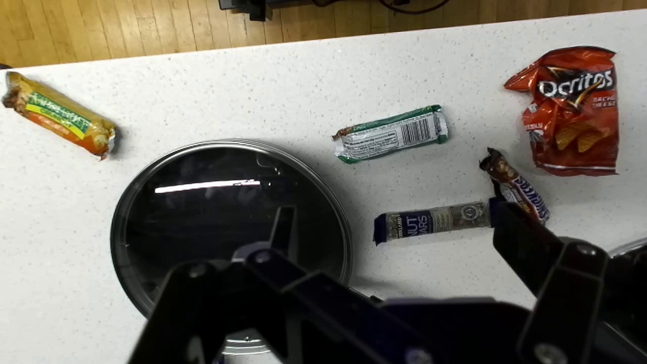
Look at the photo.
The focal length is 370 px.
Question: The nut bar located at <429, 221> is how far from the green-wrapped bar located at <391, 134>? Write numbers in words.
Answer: Twelve centimetres.

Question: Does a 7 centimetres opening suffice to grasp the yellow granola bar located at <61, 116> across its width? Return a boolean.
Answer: True

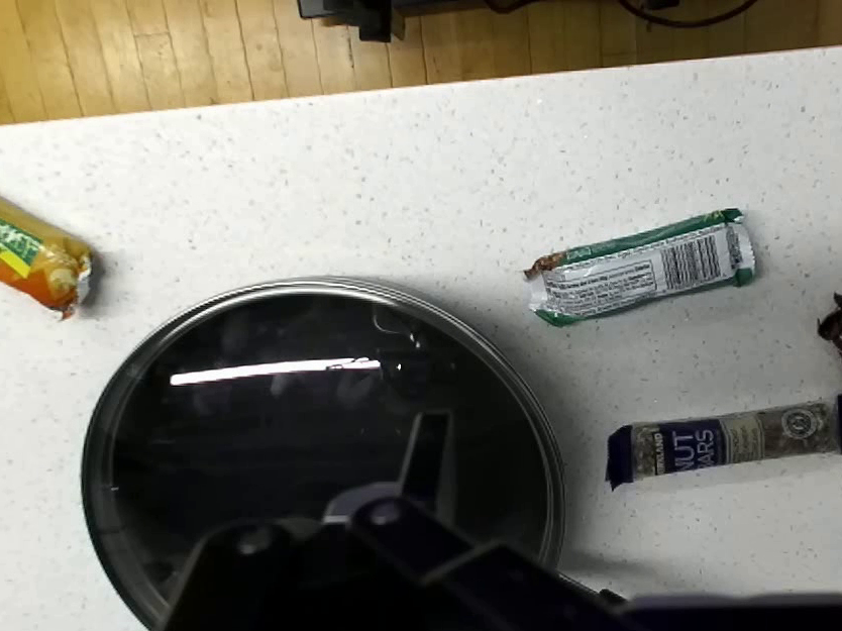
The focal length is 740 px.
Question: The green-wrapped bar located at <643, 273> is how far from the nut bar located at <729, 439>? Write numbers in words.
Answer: Twelve centimetres.

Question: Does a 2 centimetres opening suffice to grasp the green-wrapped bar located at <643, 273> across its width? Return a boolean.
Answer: False

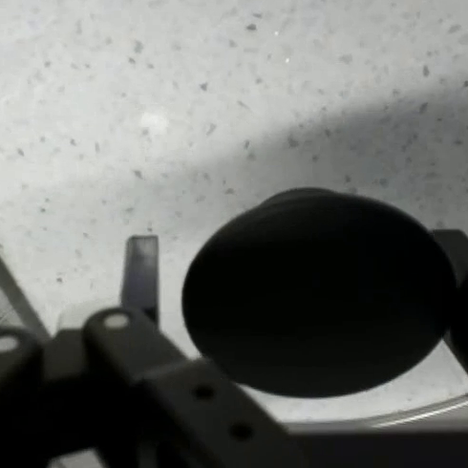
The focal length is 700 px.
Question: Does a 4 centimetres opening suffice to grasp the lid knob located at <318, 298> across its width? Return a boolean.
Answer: False

